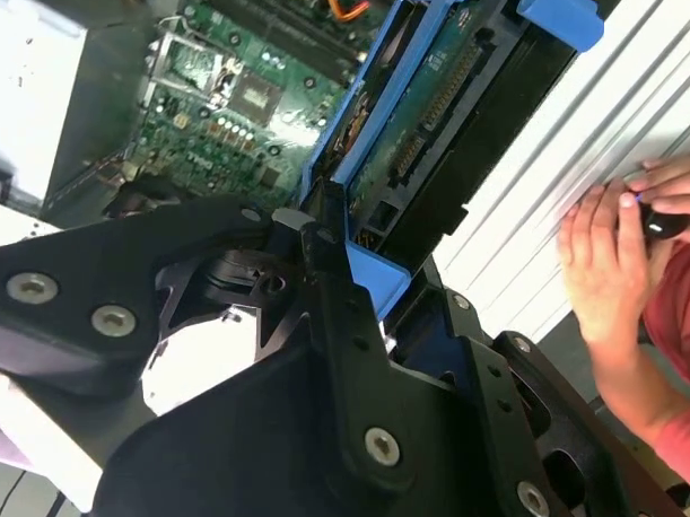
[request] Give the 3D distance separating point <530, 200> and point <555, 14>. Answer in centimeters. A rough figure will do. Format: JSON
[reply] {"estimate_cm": 43}
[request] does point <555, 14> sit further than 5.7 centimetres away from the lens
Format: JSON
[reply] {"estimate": true}
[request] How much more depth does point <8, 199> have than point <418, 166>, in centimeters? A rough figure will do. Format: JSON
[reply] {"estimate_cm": 20}
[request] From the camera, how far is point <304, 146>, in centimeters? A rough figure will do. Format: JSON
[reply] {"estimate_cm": 44}
